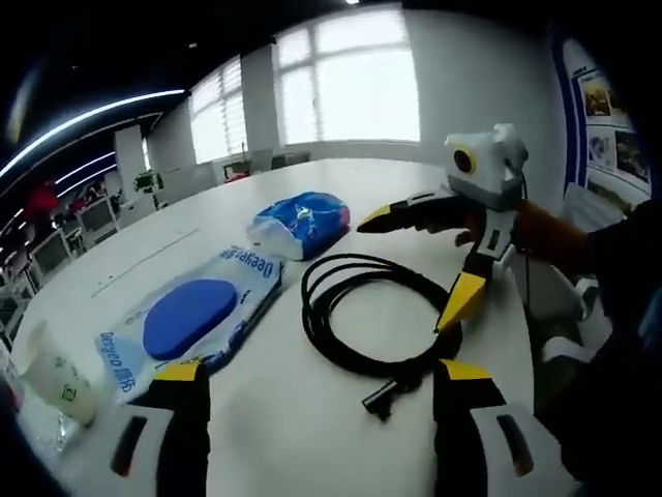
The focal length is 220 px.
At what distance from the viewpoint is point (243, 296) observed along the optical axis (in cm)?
20.0

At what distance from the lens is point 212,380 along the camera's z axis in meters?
0.13

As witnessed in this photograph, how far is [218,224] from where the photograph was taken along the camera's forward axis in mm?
436

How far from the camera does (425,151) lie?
171.7 centimetres

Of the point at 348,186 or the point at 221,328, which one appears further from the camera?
the point at 348,186

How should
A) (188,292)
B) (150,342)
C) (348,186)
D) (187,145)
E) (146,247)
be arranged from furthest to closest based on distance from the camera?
(187,145)
(348,186)
(146,247)
(188,292)
(150,342)

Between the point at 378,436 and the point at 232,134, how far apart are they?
3.77 metres

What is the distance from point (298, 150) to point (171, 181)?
1.58 meters

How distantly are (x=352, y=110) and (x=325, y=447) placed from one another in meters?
2.50

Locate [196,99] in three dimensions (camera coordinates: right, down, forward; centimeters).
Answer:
(-251.3, -314.9, 276.1)

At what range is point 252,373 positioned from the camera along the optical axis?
0.453ft

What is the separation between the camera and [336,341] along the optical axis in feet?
0.49

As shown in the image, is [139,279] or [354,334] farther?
[139,279]

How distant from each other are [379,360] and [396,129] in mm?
2245

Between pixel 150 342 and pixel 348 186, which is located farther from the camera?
pixel 348 186

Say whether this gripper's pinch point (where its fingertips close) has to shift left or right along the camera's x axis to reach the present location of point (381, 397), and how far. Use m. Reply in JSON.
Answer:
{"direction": "right", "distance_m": 0.034}

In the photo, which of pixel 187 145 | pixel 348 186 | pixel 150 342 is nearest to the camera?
pixel 150 342

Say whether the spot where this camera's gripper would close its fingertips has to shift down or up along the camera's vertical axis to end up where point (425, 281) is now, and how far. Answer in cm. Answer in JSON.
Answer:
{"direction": "up", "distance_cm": 3.3}

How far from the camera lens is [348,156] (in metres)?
2.15

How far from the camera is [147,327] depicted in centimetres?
14.9

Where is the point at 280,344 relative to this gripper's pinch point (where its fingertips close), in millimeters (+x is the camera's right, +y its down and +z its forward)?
(-33, 13, 37)

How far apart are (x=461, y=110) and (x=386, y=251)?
2027 millimetres

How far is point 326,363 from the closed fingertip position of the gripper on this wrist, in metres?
0.03

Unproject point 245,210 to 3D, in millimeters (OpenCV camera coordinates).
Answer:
(-198, -129, 502)

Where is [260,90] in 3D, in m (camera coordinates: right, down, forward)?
(-0.876, -2.285, 2.132)

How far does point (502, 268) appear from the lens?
0.12 meters

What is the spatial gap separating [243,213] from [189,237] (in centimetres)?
14.1
